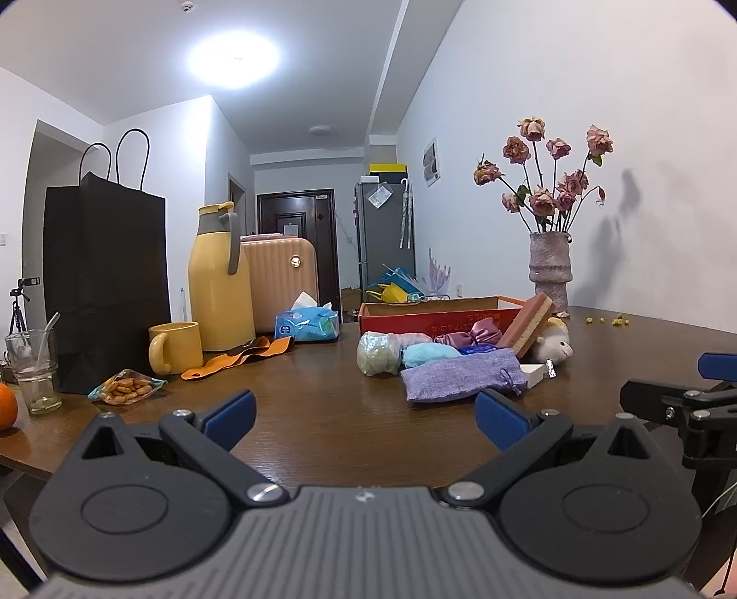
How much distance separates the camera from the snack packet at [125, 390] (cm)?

36.7 cm

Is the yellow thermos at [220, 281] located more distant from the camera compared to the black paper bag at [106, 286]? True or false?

true

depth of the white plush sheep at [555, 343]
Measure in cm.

42.7 cm

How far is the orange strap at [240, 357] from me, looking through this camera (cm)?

56.5 cm

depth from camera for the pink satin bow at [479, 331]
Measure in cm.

51.3 cm

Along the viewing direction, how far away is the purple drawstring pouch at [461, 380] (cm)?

35.5 cm

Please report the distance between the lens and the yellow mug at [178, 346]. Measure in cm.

49.2 cm

